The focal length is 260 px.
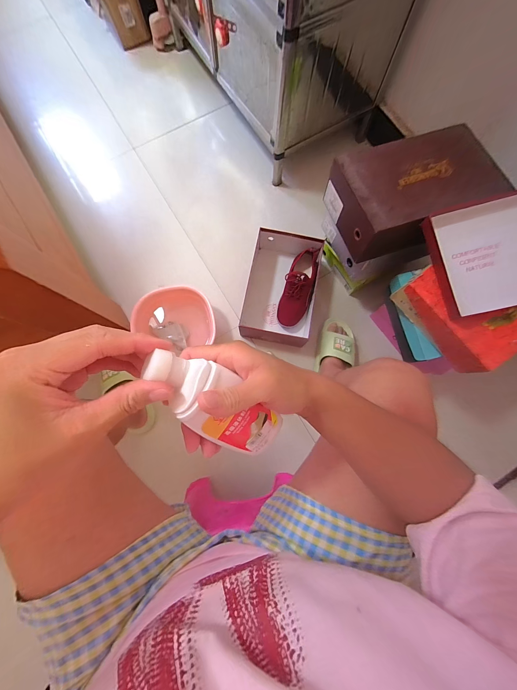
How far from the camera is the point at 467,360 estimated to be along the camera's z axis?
1.740 ft

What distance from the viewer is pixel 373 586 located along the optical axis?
0.22 m

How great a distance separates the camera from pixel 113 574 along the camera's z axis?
0.30 m

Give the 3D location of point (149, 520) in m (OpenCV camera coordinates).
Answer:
(-0.162, 0.259, 0.380)

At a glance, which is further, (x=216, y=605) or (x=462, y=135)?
(x=462, y=135)

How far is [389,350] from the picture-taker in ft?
2.78

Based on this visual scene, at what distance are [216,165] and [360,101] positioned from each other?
0.54 meters

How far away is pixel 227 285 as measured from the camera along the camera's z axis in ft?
2.88

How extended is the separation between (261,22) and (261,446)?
962 mm

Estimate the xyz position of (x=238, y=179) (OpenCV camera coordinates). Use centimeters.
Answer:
(-7.6, -64.0, 98.9)

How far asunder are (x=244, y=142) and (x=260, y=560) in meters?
1.31

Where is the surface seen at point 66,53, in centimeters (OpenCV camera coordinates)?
(-80.0, -121.7, 107.0)

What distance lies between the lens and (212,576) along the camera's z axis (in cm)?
29.1

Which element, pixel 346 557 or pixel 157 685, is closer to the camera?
pixel 157 685

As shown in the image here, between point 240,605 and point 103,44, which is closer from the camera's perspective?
point 240,605

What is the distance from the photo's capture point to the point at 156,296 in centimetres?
74.2

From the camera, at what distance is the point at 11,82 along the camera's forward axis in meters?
1.01

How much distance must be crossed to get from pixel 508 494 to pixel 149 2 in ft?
6.98

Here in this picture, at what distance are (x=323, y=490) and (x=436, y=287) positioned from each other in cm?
46.1

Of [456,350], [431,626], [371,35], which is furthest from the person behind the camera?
[371,35]

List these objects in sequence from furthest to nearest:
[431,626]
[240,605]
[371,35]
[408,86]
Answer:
[408,86] > [371,35] > [240,605] > [431,626]

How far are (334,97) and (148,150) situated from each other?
69.8cm

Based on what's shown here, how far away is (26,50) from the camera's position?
1057 millimetres
